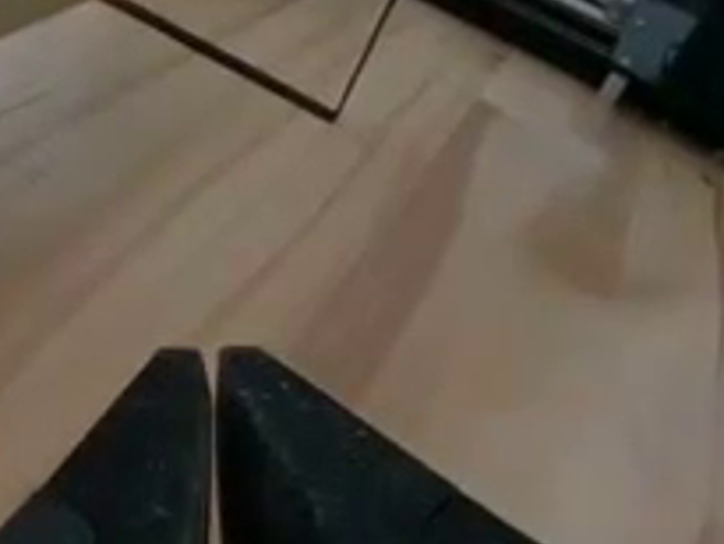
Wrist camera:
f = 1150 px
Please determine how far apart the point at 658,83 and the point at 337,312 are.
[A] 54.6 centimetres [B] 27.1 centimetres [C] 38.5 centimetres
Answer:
C
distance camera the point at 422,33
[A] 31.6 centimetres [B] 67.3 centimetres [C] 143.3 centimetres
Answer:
B
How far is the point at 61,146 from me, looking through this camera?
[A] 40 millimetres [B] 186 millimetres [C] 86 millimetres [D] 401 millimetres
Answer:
D
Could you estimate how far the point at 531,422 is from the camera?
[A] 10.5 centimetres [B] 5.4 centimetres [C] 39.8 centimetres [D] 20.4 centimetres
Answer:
C
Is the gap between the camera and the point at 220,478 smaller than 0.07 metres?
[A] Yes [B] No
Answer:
B
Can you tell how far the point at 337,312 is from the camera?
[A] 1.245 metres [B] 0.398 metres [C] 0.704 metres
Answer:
B
